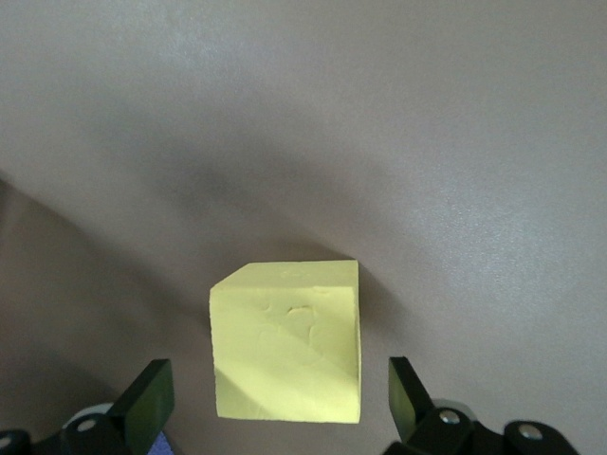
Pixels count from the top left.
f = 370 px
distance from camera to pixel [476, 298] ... 196mm
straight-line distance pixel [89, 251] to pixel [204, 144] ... 99mm
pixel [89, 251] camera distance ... 224mm
